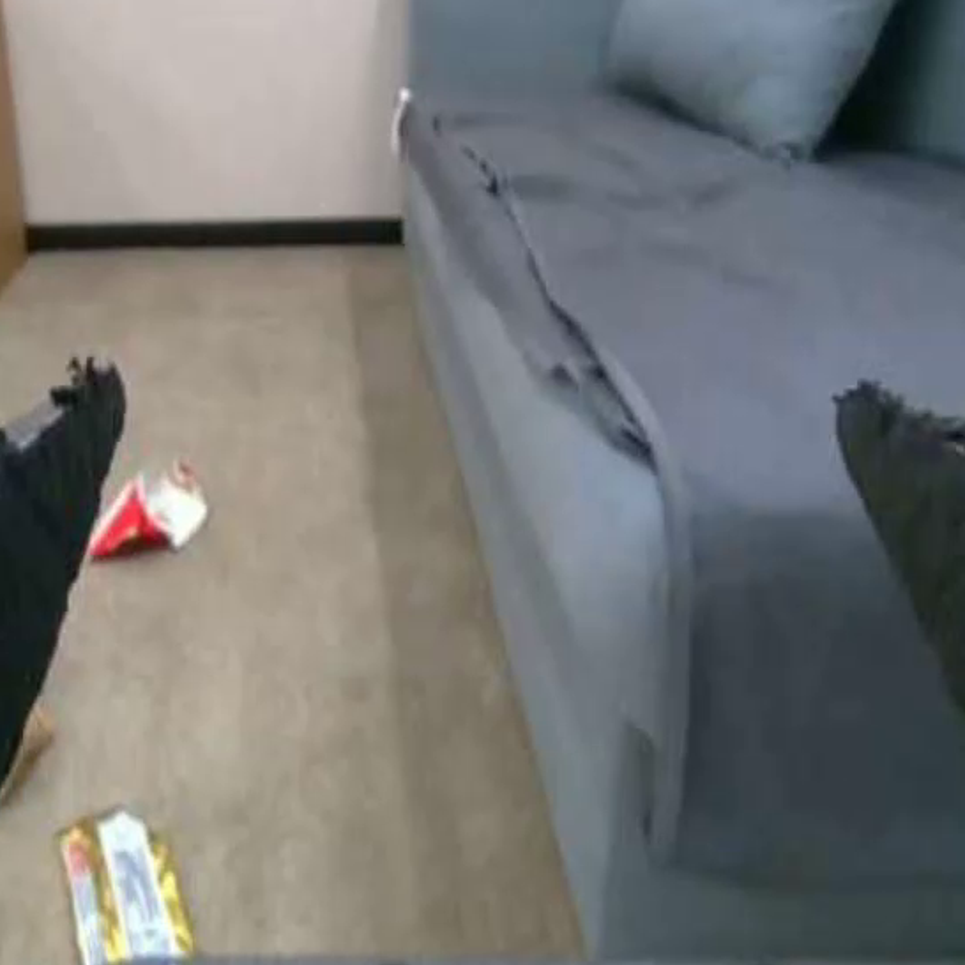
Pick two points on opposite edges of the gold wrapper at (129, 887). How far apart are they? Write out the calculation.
Physical span ~ 7.6 cm
Edge pixels: (71, 899), (177, 878)
Span in pixels = sqrt((177 - 71)**2 + (899 - 878)**2) = 108 px
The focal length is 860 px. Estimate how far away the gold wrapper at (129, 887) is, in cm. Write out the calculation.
Depth = focal length * physical span / span in pixels = 860 * 7.6 / 108 = 60.5 cm
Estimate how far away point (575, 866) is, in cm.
63.8
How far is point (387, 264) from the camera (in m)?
1.823
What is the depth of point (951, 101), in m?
1.099
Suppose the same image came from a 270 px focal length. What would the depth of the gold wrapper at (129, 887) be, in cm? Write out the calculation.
Depth = focal length * physical span / span in pixels = 270 * 7.6 / 108 = 19.0 cm
